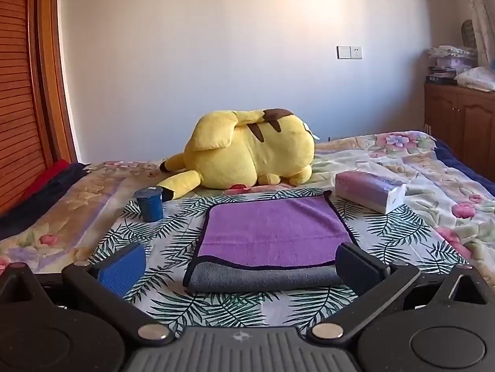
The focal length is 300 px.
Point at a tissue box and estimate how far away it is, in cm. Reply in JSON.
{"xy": [381, 194], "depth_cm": 57.2}
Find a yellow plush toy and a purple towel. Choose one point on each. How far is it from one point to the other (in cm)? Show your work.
Yellow plush toy: at (232, 147), depth ~ 81.1 cm
Purple towel: at (276, 244), depth ~ 51.2 cm
Gap in the image plane ~ 21.8 cm
Depth gap = 81.1 - 51.2 = 29.9 cm
Distance = sqrt(gap in the image plane**2 + depth gap**2) = sqrt(21.8**2 + 29.9**2) = 37.0 cm
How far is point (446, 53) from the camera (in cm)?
140.1
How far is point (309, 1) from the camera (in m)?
1.572
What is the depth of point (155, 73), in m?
1.722
